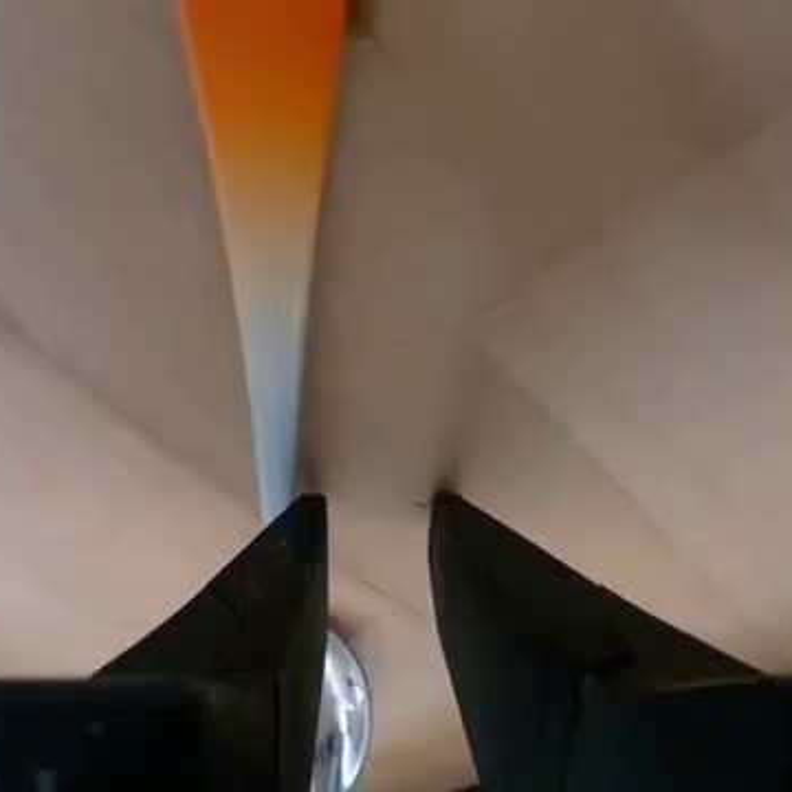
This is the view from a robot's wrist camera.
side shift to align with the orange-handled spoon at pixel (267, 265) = Left 0.6 inches.
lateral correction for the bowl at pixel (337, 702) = Left 0.3 inches.
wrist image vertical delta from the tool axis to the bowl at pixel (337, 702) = Down 1.2 inches.
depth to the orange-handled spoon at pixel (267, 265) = 2.7 inches.
